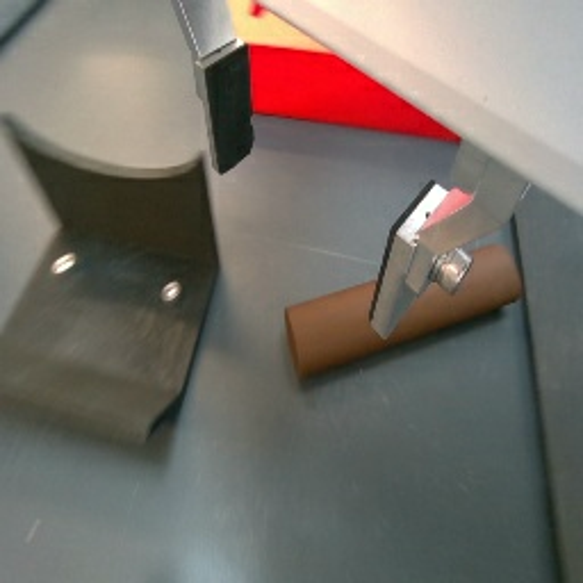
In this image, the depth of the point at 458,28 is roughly 62 millimetres.
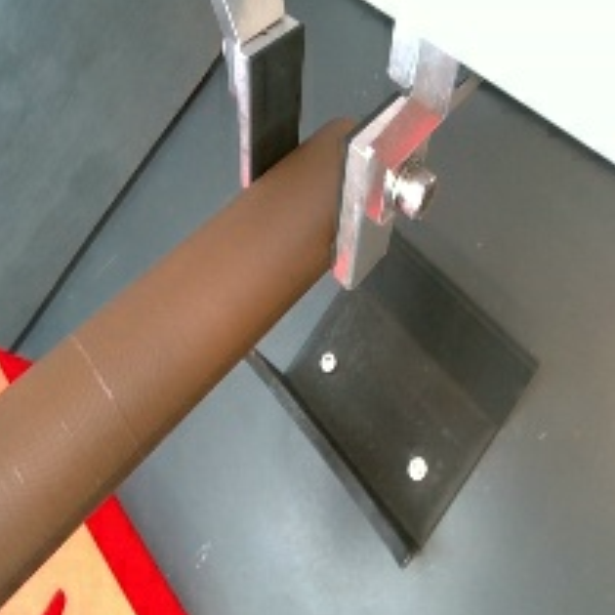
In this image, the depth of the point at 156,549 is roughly 323 millimetres.
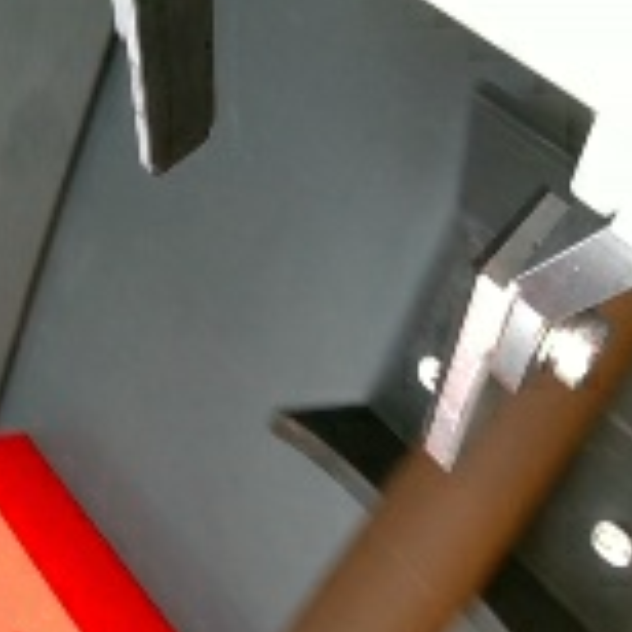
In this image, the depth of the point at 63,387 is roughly 372 millimetres.
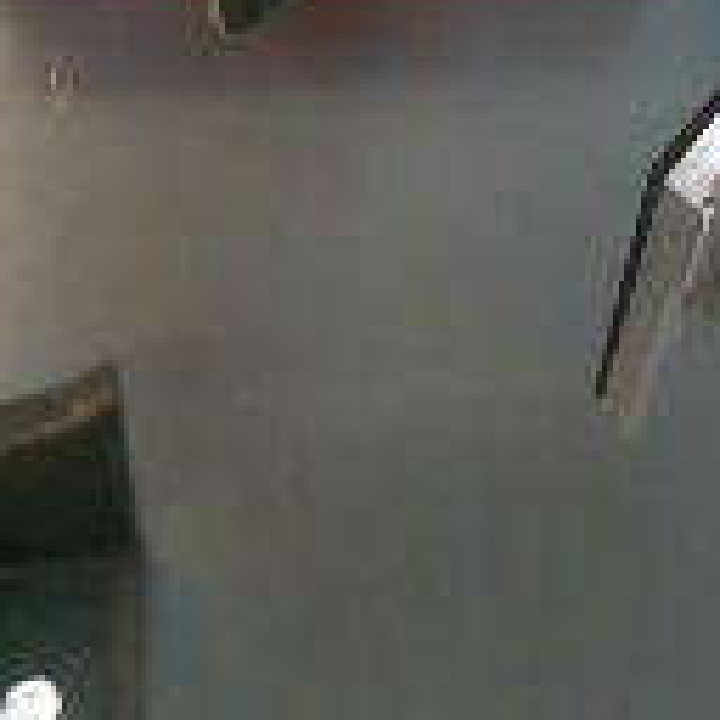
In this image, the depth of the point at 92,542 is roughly 196 millimetres.
